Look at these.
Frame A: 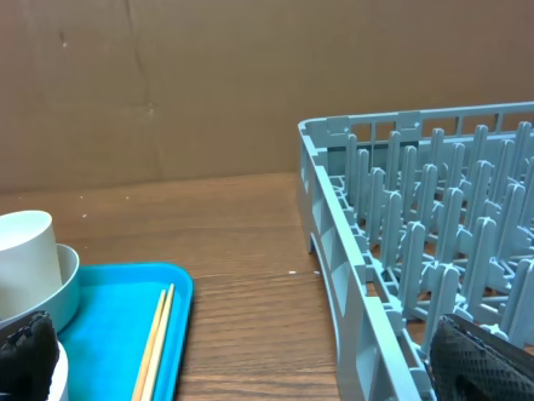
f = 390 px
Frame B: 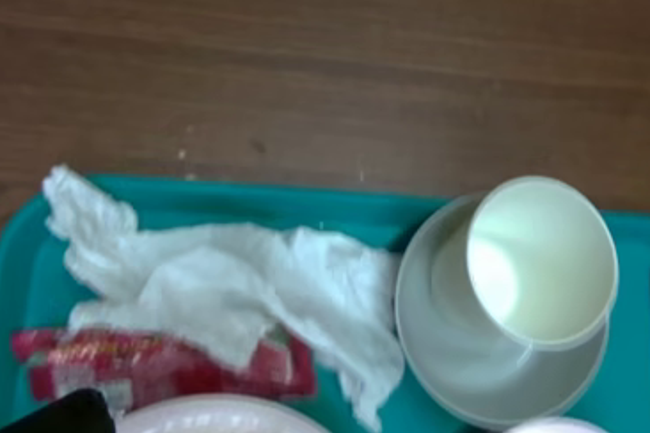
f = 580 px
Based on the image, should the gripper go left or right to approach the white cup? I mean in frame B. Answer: Right.
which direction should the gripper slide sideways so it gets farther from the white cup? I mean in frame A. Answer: Right.
